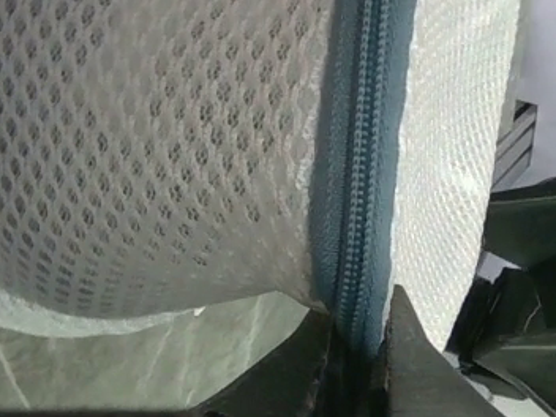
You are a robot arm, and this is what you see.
Roughly how far is pixel x=327, y=283 from pixel x=289, y=142 in the actual scene in inches? Roughly is fine. Answer in JSON.
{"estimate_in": 1}
Estimate depth: pixel x=379, y=106. Measure in inches. Roughly is fine. Answer in JSON.
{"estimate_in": 4}
Check which of pixel x=327, y=283 and pixel x=49, y=278 is farther from the camera. Answer in JSON.
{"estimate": "pixel x=49, y=278"}
Quick one: depth of pixel x=365, y=323 in inches? Roughly is fine. Answer in JSON.
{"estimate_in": 4}
Next, the distance between pixel x=305, y=182 and pixel x=49, y=278. Measure in inches. Roughly is fine. Answer in JSON.
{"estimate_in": 2}
How much distance separates the camera from pixel x=217, y=202 in inches? Roughly is fine. Answer in JSON.
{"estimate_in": 4}
